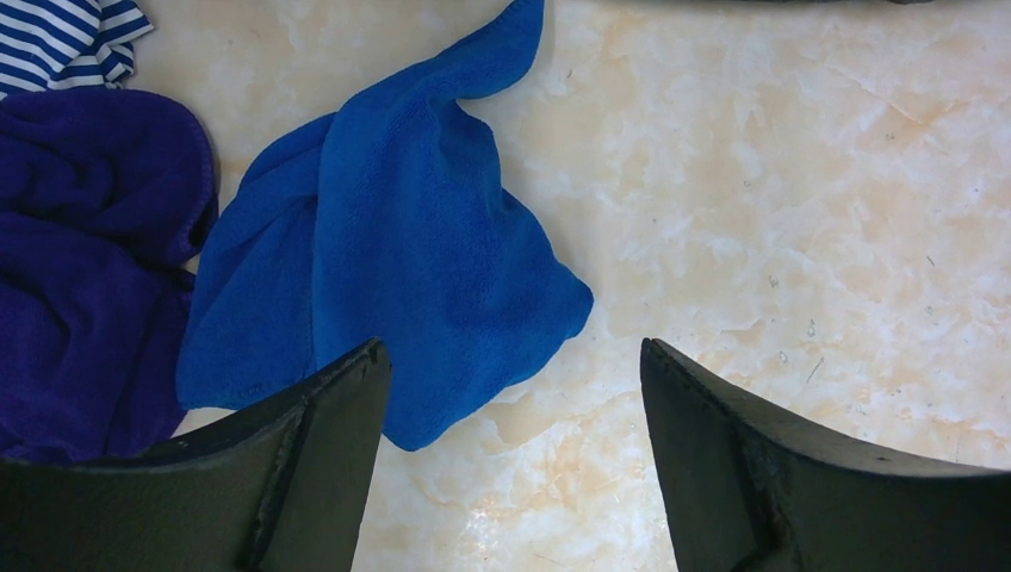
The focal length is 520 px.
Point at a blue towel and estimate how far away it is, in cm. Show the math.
Pixel: (373, 241)
Edges: (314, 121), (481, 404)
Size in pixels = √((481 - 314)² + (404 - 121)²) = 329 px
True size ≈ 16.3 cm
Depth = focal length · true size / size in pixels = 520 · 16.3 / 329 = 25.8 cm
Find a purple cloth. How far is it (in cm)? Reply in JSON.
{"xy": [106, 166], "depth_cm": 27.5}
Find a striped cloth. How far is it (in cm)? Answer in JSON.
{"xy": [64, 36], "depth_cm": 25.1}
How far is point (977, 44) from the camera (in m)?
0.330
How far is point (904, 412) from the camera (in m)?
0.315
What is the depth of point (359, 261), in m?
0.244
